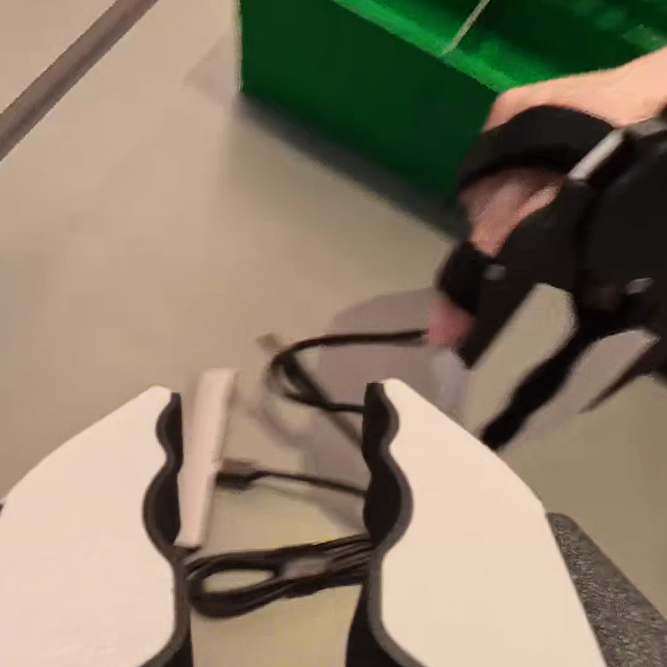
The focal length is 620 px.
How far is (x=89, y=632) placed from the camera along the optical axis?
66mm

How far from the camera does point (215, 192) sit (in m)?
0.436

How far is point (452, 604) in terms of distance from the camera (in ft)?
0.244

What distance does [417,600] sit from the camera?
74mm

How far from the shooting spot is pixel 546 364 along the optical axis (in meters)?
0.269

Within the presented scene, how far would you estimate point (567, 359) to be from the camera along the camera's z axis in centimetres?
25.9

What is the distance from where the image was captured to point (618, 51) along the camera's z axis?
54.7 cm

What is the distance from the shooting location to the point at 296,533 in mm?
326

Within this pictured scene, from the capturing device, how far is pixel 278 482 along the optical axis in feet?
1.114
